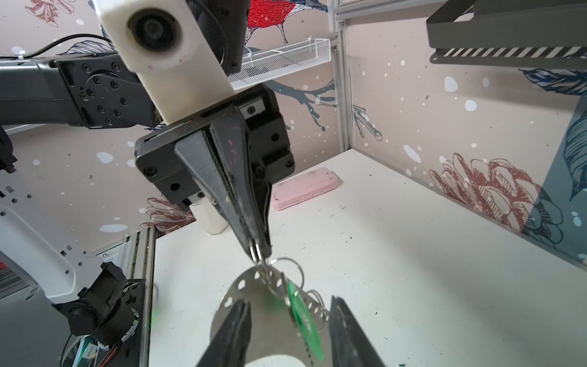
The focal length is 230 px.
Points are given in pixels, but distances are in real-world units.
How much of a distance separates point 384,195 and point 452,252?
0.675 feet

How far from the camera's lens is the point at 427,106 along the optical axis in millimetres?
592

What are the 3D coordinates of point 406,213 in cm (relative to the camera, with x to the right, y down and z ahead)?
(27.2, 6.7, 57.3)

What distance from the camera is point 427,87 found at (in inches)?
22.54

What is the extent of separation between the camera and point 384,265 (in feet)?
1.569

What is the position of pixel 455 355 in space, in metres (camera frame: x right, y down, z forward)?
(0.231, 0.229, 0.348)

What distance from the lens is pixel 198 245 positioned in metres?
0.627

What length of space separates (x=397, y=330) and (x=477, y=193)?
371 mm

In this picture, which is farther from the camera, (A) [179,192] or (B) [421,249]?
(B) [421,249]

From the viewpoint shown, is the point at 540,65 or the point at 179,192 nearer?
the point at 179,192

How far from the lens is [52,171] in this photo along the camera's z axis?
571mm

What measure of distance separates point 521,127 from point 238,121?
551 millimetres

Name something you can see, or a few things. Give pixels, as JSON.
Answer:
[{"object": "green-rimmed tag", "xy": [302, 313]}, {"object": "small wire ring", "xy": [302, 272]}]

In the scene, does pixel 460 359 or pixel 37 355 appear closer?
pixel 460 359

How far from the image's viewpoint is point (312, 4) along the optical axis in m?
0.675

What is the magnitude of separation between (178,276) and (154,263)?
104 mm

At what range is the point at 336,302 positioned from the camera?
0.090 meters

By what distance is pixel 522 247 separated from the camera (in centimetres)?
45.4
